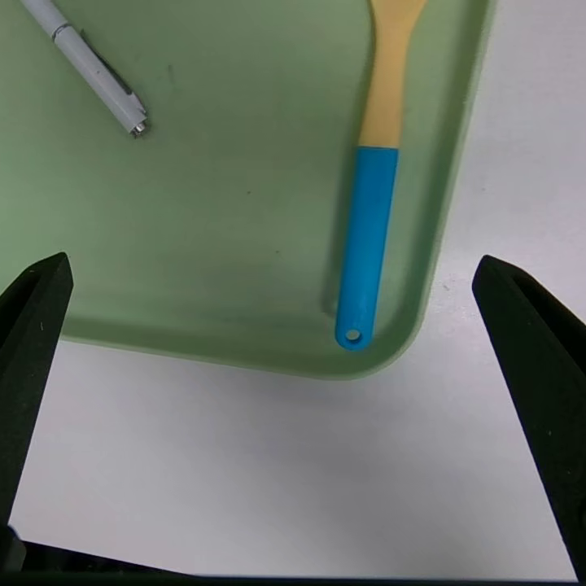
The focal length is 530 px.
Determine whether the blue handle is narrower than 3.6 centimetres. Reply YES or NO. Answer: YES
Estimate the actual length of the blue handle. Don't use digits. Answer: eight centimetres
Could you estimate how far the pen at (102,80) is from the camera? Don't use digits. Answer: twenty centimetres
